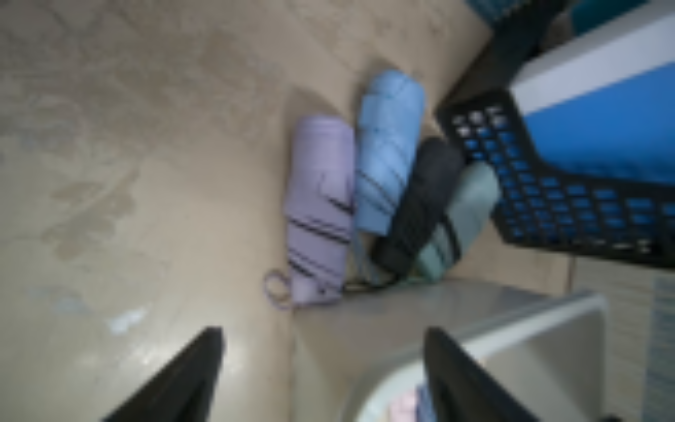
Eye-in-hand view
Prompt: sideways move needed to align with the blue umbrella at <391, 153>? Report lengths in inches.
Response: right: 2.5 inches

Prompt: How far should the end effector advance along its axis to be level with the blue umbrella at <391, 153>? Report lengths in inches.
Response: 6.6 inches

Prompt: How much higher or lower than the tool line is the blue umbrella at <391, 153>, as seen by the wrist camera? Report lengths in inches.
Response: up: 1.0 inches

